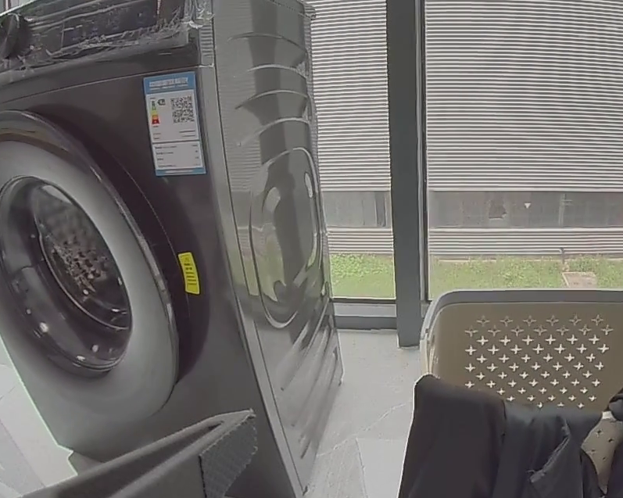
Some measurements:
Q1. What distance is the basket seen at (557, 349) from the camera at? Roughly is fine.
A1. Around 60 centimeters.

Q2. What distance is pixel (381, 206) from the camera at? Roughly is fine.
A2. Around 106 centimeters.

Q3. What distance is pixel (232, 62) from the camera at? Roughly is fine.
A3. Around 46 centimeters.

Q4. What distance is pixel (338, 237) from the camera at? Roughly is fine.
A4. Around 115 centimeters.

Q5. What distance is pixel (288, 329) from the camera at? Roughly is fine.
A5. Around 65 centimeters.

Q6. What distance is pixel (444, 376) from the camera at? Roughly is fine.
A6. Around 66 centimeters.

